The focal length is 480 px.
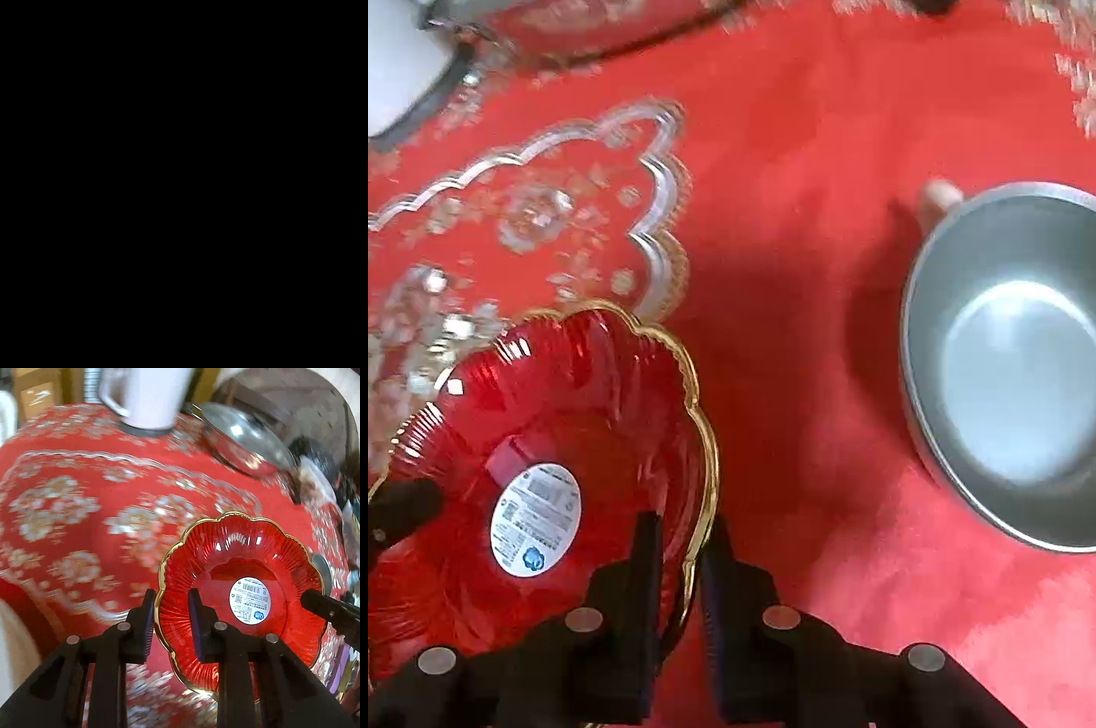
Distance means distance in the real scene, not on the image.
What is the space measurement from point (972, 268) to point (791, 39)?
0.579 feet

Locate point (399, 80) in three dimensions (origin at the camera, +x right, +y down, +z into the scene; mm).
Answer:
(-268, -250, 278)

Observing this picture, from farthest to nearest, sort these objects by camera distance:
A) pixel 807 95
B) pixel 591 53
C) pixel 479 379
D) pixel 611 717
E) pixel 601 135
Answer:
1. pixel 591 53
2. pixel 601 135
3. pixel 807 95
4. pixel 479 379
5. pixel 611 717

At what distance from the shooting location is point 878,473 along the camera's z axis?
149 millimetres

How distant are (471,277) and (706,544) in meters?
0.20

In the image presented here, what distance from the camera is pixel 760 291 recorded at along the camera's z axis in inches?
7.06

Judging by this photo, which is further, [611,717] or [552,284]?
[552,284]

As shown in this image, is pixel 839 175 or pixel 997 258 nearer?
pixel 997 258

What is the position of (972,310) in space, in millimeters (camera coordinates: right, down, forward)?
(80, -19, 145)

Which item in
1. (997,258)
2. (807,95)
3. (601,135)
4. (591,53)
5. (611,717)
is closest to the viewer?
(611,717)

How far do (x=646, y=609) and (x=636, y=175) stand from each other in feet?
0.64

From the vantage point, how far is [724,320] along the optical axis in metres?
0.18

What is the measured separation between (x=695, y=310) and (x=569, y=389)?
57mm

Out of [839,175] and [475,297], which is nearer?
[839,175]

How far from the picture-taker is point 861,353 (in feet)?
0.53

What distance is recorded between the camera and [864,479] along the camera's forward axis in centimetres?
15.0

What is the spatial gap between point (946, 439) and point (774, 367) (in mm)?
65

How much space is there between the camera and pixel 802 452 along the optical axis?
0.16 meters

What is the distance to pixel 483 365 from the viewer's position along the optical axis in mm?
172

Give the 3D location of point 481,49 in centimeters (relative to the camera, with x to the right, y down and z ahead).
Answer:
(-22.0, -30.3, 33.1)

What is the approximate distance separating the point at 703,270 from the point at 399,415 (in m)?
0.18

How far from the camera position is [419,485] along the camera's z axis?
15.5 centimetres

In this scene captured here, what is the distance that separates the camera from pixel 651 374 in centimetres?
14.9
